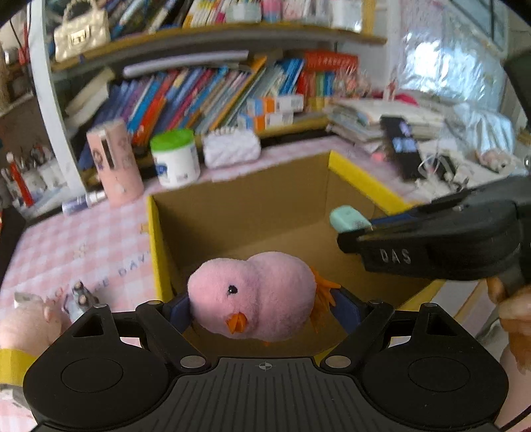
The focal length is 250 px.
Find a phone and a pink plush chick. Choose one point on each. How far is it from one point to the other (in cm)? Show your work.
Phone: pixel (397, 129), depth ≈ 47.8 cm
Pink plush chick: pixel (264, 297), depth ≈ 11.6 cm
Difference in the image plane ≈ 39.5 cm
Depth difference = 47.8 - 11.6 = 36.2 cm
Straight-line distance = sqrt(difference in the image plane^2 + depth difference^2) = sqrt(39.5^2 + 36.2^2) = 53.6 cm
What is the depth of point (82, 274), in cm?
31.4
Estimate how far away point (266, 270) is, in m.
0.124
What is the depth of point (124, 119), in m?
0.490
